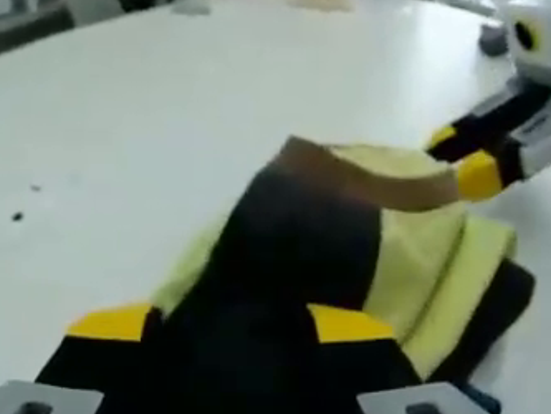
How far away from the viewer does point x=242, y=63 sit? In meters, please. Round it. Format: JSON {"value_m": 0.48}
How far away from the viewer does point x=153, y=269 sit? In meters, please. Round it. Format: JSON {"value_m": 0.19}
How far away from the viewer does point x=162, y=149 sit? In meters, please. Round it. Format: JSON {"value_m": 0.29}
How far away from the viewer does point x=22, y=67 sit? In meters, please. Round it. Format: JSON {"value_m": 0.46}
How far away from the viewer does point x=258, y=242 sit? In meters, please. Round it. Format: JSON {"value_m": 0.13}
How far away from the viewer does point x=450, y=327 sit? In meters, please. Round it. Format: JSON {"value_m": 0.13}
